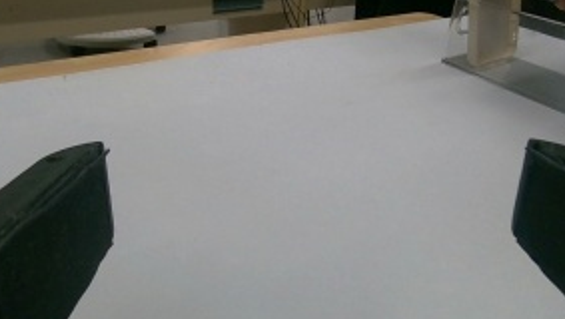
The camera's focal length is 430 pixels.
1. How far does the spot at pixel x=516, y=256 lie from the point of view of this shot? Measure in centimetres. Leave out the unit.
23.2
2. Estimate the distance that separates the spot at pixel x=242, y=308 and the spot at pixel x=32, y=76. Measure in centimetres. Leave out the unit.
34.3
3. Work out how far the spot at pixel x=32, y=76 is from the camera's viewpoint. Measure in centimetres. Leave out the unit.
40.6
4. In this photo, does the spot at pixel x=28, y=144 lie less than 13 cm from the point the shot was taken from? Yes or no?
No.
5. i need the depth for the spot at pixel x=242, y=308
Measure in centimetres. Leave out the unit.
19.3
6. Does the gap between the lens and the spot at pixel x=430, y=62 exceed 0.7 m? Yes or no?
No.
